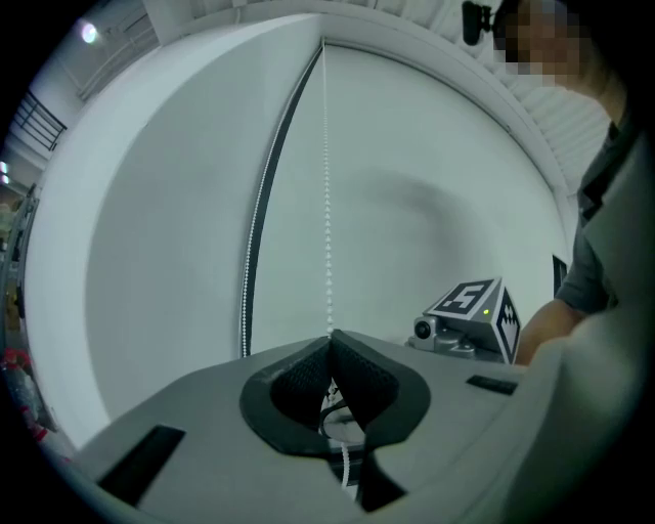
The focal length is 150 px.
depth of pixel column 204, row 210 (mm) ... 224
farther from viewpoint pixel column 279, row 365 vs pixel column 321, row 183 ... pixel column 321, row 183
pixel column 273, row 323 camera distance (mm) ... 231
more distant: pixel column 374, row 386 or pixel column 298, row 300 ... pixel column 298, row 300
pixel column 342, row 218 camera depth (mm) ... 273
